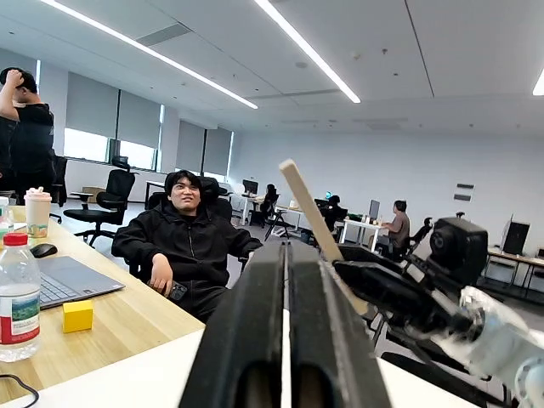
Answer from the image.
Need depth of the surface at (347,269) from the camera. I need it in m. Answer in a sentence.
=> It's roughly 0.273 m from the lens.
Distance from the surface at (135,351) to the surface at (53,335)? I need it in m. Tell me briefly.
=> Estimated: 0.174 m.
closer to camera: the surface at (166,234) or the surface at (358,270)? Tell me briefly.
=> The surface at (358,270).
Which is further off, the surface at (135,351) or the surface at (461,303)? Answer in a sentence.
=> The surface at (135,351), it's more distant.
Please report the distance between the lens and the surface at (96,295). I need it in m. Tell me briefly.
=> Close to 0.704 m.
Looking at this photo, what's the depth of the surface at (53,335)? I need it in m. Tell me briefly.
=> Roughly 0.526 m from the viewpoint.
